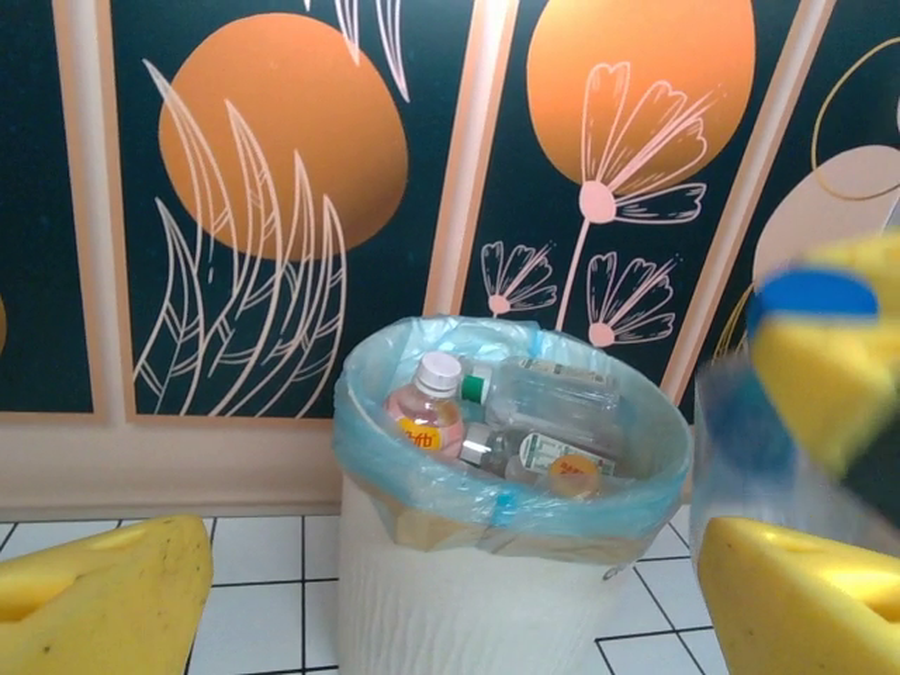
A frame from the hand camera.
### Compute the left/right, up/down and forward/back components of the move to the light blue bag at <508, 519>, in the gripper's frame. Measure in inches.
1.2 to the right, 6.0 down, 6.4 forward

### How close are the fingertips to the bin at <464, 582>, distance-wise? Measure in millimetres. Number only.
275

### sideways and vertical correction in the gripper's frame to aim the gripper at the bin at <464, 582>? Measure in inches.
0.3 to the right, 8.4 down

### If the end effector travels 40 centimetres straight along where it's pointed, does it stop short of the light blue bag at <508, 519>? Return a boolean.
False

